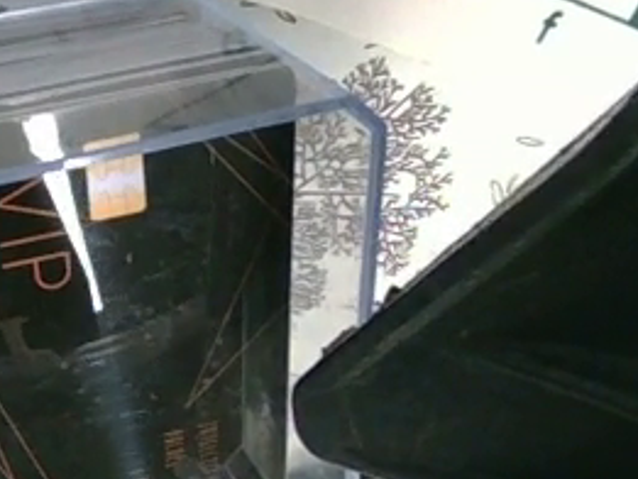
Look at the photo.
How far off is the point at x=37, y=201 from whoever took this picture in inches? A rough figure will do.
Approx. 6 in

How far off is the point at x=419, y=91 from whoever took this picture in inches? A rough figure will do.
Approx. 9 in

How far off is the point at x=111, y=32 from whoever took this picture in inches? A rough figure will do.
Approx. 7 in

